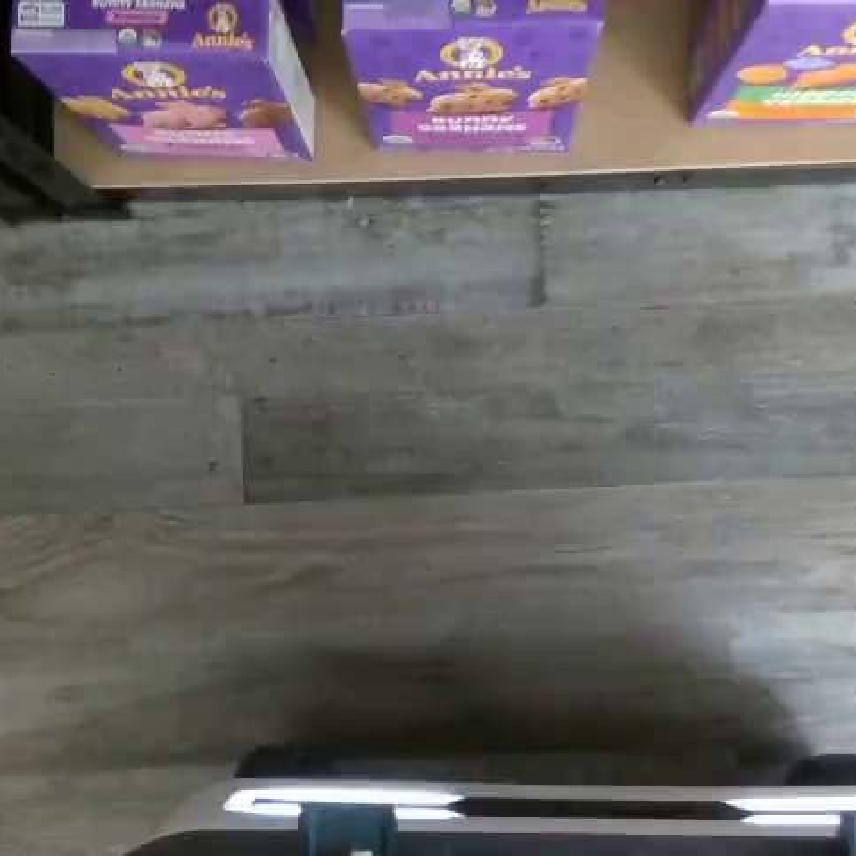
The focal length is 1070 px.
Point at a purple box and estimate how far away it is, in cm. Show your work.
Position in the image: (459, 75)
Edge pixels: (355, 75), (587, 75)
Size in the image = 587 - 355 = 232 px
Physical size ≈ 13.6 cm
Distance from the camera = focal length * physical size / size in the image = 1070 * 13.6 / 232 = 62.7 cm
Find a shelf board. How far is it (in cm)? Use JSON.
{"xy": [633, 125], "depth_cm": 77.2}
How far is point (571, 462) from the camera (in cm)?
82.2
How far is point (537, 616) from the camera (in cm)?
81.5
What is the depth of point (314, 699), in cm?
81.7
